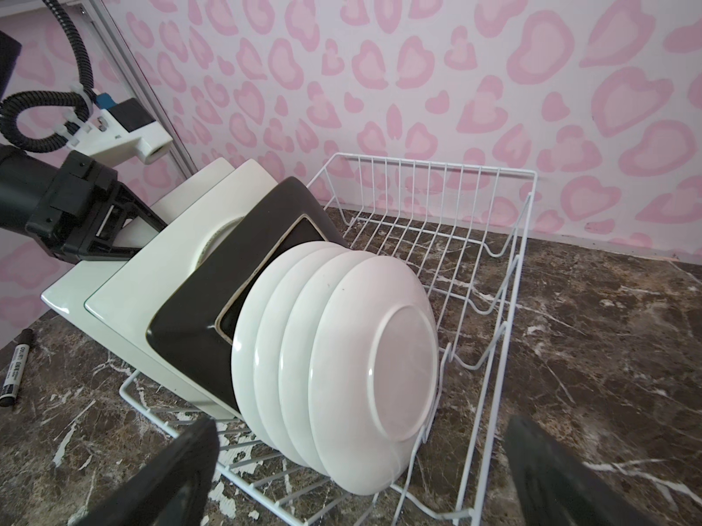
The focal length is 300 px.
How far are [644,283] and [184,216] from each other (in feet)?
1.882

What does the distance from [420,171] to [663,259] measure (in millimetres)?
381

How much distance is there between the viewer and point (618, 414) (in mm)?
300

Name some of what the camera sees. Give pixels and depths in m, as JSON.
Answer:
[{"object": "black marker", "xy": [14, 368], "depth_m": 0.478}, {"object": "outermost cream square plate", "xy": [65, 296], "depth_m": 0.251}]

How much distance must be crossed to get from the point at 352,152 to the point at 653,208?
18.82 inches

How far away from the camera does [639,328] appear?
13.87 inches

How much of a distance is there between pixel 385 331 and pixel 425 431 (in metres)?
0.122

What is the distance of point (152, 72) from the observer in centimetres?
66.0

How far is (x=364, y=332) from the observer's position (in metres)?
0.236

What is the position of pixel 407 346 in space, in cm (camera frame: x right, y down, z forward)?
(5.3, 7.3, 27.1)

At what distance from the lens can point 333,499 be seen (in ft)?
0.992

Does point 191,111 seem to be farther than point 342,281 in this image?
Yes

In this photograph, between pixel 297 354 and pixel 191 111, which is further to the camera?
pixel 191 111

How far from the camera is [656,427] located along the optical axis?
28.7 centimetres

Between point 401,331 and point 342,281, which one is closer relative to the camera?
point 342,281

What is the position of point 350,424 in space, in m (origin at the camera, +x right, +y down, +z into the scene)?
(0.000, 0.113, 0.221)

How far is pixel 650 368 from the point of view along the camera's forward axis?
32.2 cm

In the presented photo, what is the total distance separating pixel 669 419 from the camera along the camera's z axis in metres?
0.289
